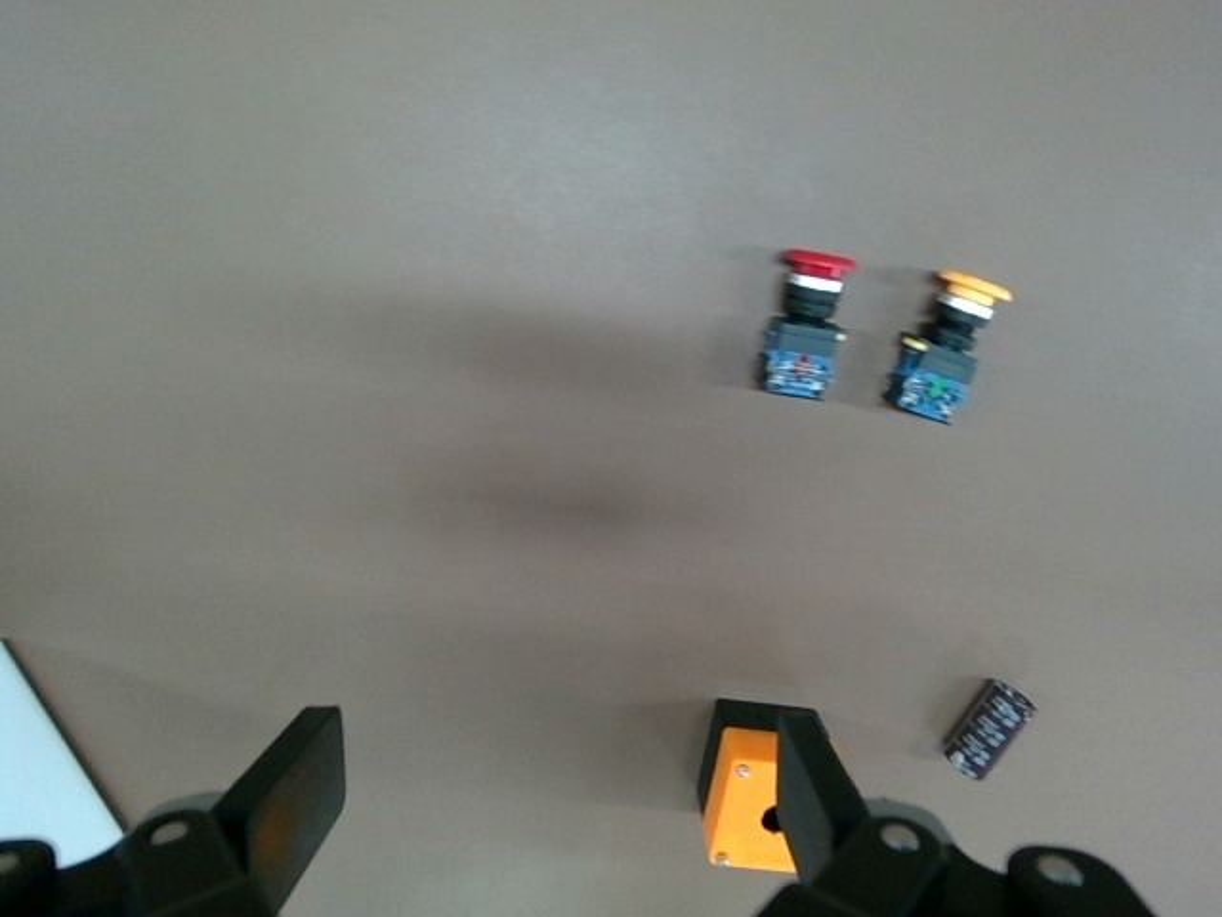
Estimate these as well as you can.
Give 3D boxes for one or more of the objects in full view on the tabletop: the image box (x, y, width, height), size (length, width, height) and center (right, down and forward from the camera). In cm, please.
- black cylindrical capacitor: [943, 680, 94, 99]; [6.4, 2.4, 2.8]; [25.0, 17.9, 48.9] cm

